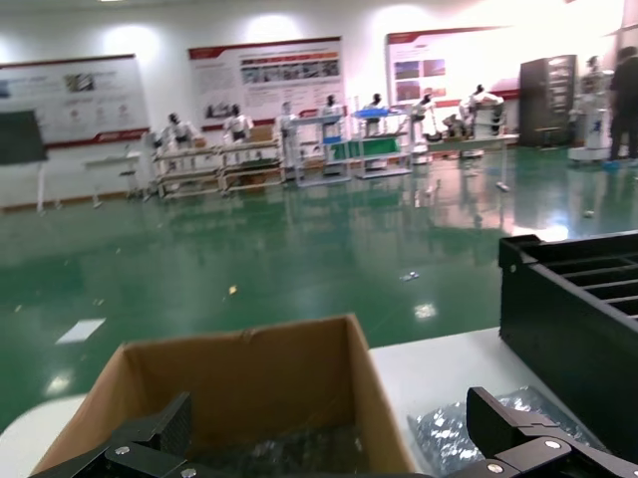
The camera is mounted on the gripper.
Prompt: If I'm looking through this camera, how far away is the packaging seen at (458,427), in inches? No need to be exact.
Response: That's 18 in.

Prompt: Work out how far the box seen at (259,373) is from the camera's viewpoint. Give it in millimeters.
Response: That's 419 mm.

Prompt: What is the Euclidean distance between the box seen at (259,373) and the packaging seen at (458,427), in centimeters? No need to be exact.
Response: I get 24 cm.

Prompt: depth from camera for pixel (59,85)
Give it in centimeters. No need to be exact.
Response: 626 cm, roughly.

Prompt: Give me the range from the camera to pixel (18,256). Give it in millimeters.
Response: About 4211 mm from the camera.

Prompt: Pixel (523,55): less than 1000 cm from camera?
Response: yes

